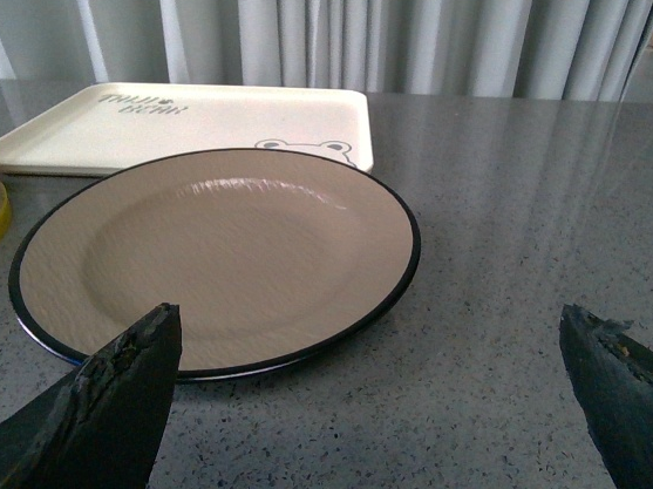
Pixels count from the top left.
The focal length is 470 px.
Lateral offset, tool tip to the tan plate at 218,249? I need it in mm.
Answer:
77 mm left
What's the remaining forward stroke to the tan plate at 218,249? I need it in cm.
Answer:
17.7 cm
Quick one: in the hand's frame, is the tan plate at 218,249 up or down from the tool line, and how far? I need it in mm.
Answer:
104 mm down
